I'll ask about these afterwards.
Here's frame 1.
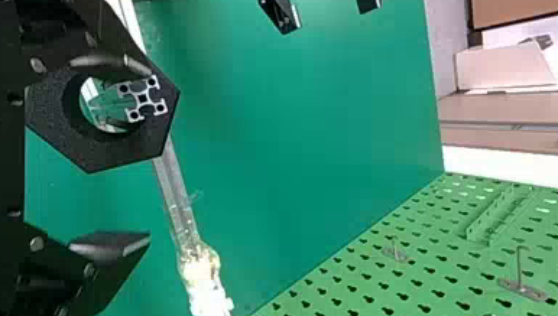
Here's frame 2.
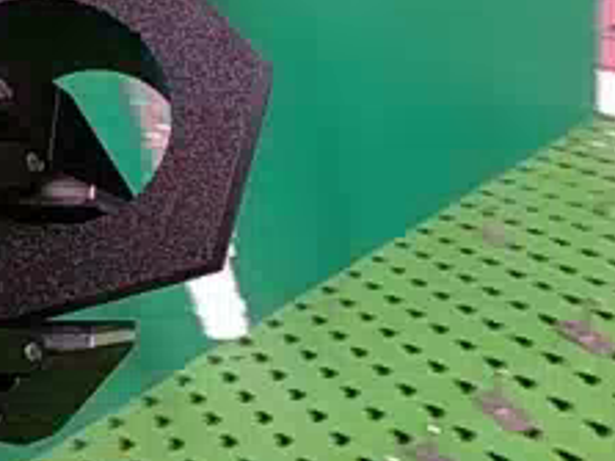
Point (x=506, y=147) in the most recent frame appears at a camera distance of 1.07m.
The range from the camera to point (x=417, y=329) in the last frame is 0.79m.
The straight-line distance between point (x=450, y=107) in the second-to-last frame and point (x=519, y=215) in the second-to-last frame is 1.48m.
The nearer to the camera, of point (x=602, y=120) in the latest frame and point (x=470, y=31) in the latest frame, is point (x=470, y=31) in the latest frame.
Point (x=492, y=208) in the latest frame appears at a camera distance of 1.00m.
